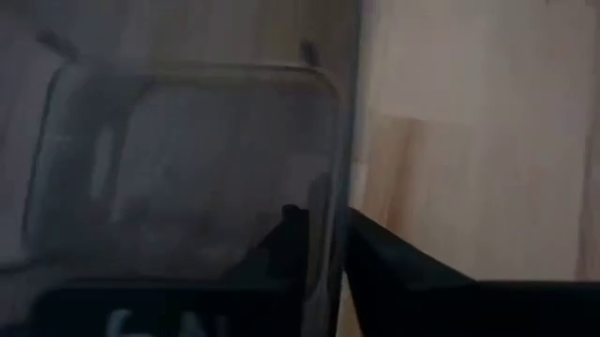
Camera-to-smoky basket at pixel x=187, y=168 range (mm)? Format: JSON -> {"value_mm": 159}
